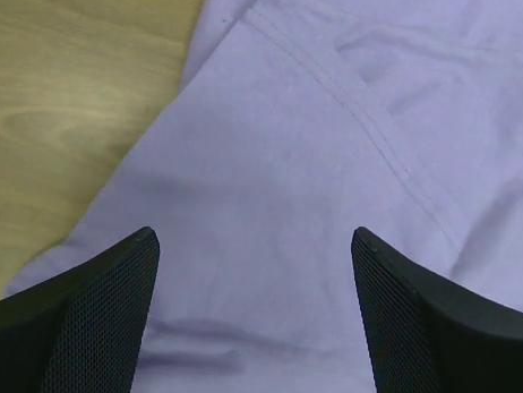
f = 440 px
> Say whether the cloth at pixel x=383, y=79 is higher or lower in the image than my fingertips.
Higher.
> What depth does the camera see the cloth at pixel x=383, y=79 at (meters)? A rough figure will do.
0.26 m.
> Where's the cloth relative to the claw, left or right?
Right.
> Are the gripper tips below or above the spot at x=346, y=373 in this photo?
Above.
